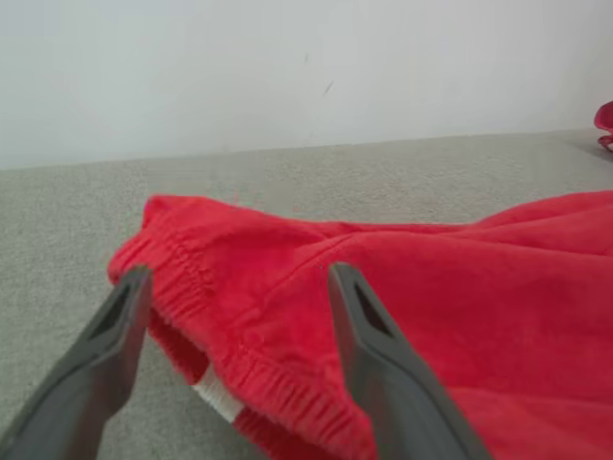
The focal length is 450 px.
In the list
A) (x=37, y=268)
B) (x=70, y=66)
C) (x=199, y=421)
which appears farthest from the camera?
(x=70, y=66)

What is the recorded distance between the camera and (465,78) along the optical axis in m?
0.61

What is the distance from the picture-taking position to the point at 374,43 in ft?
1.74

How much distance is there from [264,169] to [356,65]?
253 millimetres

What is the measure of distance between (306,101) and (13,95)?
12.12 inches

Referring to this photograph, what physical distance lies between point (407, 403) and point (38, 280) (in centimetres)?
17.8

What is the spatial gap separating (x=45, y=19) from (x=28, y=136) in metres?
0.11

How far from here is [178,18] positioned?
42.1 centimetres

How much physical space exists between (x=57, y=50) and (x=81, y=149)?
96mm

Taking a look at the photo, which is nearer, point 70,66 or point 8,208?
point 8,208

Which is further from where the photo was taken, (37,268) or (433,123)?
(433,123)

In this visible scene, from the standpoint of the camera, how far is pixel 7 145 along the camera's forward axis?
398 mm

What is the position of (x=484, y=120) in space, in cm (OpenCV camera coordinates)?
(24.1, -15.0, 66.2)

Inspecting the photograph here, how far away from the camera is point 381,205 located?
311 mm

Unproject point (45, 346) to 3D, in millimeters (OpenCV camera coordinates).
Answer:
(-101, 45, 154)

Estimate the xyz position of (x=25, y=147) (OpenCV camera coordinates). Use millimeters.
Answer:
(-279, -85, 407)

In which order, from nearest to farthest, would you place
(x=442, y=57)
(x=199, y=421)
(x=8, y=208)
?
(x=199, y=421) → (x=8, y=208) → (x=442, y=57)

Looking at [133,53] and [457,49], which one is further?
[457,49]

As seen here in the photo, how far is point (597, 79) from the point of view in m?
0.72

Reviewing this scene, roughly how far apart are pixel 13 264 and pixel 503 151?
42.6cm

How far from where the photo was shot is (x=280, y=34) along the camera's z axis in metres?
0.47

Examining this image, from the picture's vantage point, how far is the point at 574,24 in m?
0.65

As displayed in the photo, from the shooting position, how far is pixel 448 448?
0.211 feet
